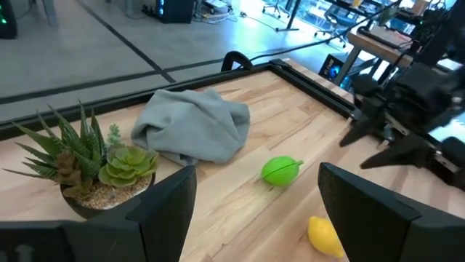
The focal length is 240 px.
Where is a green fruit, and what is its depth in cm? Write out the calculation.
Location: (280, 170)
Edges: (265, 165), (296, 176)
Size in pixels = √((296 - 265)² + (176 - 165)²) = 33 px
Real size ≈ 5.7 cm
Depth = focal length · real size / size in pixels = 240 · 5.7 / 33 = 41.5 cm
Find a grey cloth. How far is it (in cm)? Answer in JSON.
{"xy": [192, 126], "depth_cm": 40.0}
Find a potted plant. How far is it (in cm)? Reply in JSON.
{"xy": [102, 172], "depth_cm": 26.7}
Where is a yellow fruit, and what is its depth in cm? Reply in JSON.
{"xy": [323, 239], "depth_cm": 32.7}
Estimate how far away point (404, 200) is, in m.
0.067
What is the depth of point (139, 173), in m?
0.276
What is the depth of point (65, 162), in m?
0.233
